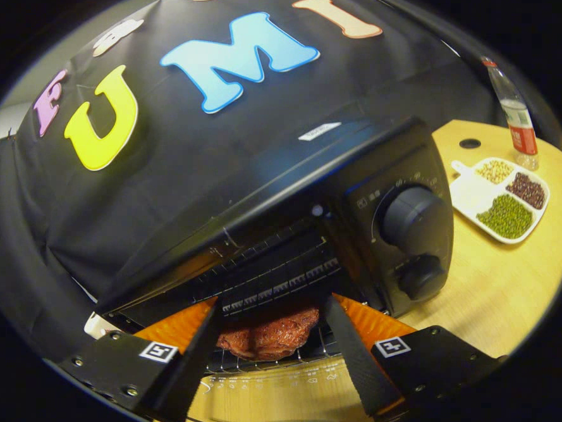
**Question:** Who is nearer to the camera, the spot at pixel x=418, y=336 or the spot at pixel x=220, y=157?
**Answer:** the spot at pixel x=418, y=336

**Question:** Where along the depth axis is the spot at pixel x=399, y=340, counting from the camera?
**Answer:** 65 millimeters

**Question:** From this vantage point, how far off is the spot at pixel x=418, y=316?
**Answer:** 136 millimeters

